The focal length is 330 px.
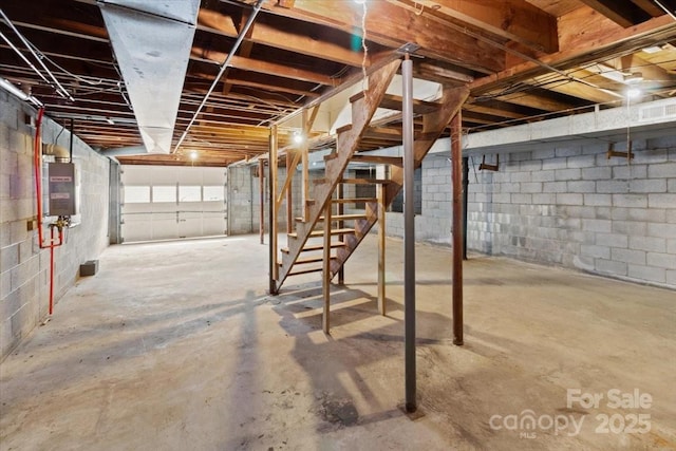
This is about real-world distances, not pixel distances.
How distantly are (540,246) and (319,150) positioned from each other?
13.5 feet

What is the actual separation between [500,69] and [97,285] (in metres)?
5.02

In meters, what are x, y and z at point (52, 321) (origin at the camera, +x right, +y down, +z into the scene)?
(-2.63, 0.88, 3.06)

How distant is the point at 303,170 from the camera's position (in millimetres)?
3689

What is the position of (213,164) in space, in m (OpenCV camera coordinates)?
(-3.39, -1.68, 9.11)

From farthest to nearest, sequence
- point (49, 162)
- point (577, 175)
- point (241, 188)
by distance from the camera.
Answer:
point (241, 188), point (577, 175), point (49, 162)

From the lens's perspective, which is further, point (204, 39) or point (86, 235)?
point (86, 235)

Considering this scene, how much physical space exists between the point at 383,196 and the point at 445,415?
1.99 metres

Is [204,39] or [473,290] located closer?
[204,39]

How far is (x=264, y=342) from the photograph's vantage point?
2.66m

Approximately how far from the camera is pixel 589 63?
7.02 feet

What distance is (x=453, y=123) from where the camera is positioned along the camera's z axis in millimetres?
2617

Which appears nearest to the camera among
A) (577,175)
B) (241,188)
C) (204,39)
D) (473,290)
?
(204,39)

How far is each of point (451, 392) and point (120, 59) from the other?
2.49m

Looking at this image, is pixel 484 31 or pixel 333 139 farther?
pixel 333 139

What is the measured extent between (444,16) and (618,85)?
209 cm

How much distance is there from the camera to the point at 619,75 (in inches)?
108

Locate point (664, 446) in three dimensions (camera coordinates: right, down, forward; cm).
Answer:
(153, 104, 156)

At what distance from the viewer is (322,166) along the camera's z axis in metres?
8.59

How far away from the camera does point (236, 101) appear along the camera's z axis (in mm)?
3100

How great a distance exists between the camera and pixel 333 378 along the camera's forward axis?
2143 millimetres

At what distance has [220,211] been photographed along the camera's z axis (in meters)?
9.43

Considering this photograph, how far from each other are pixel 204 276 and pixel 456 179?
380 centimetres
